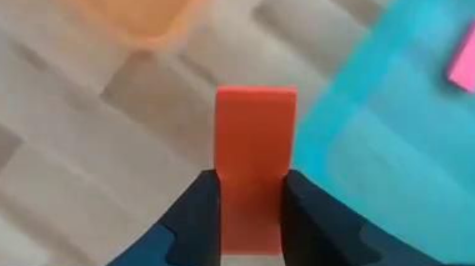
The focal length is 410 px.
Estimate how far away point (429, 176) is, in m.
0.270
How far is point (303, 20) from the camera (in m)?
0.256
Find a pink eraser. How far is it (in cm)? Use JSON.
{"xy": [474, 56], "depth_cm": 26.8}
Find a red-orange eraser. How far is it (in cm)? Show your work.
Pixel: (254, 137)
Opposite edges: (252, 253), (256, 86)
Size in the image = √((256 - 252)² + (253 - 86)²) = 167 px
Physical size ≈ 4.4 cm
Depth = focal length · physical size / size in the image = 410 · 4.4 / 167 = 10.8 cm
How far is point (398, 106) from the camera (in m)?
0.267
